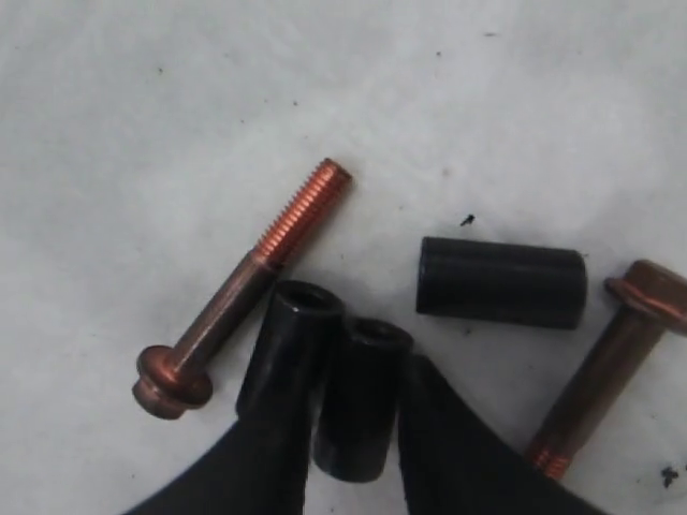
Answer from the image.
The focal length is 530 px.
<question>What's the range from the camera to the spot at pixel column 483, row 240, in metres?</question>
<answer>0.125 metres</answer>
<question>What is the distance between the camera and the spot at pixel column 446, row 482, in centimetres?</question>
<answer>6.9 centimetres</answer>
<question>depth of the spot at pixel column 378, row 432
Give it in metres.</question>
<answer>0.113 metres</answer>
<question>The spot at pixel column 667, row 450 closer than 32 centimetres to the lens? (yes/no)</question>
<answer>yes</answer>
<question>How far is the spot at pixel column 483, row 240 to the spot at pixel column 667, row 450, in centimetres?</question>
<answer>6.9 centimetres</answer>
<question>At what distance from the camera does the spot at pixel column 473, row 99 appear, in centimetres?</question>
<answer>11.9 centimetres</answer>
